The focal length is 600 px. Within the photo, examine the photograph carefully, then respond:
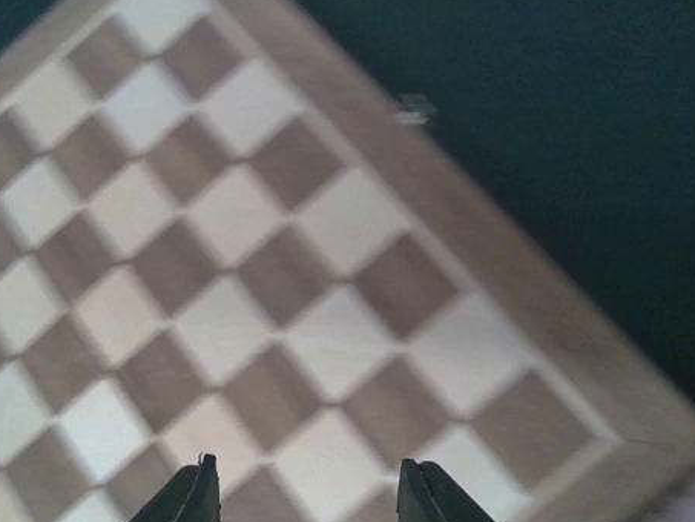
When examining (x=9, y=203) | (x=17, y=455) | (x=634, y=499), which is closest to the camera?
(x=634, y=499)

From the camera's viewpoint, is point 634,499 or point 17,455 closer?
point 634,499

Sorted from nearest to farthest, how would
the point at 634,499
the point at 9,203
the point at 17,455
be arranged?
1. the point at 634,499
2. the point at 17,455
3. the point at 9,203

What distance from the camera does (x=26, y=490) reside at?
21.0cm

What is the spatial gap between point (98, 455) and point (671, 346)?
20.7cm

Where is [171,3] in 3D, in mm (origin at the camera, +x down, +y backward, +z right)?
(-106, -245, -73)

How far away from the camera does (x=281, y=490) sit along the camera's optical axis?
0.651 feet

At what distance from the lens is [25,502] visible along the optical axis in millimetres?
209

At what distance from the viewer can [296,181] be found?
22.2 centimetres

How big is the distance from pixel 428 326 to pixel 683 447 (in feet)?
0.275

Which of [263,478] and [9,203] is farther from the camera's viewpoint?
[9,203]

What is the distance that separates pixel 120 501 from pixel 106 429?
0.026m

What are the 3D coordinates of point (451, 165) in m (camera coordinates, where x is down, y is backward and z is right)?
(-0.033, -0.216, 0.036)

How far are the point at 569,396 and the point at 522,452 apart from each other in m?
0.023

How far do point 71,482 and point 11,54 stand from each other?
0.596ft

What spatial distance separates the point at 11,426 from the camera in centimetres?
21.5

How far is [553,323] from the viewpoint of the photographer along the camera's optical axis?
0.201 m

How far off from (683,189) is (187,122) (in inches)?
7.29

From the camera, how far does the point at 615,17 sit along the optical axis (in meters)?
0.244

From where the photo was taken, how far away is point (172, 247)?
0.222m

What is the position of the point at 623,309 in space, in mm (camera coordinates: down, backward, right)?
(17, -221, 97)

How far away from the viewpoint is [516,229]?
0.684ft

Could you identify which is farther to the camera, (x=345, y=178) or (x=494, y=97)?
(x=494, y=97)
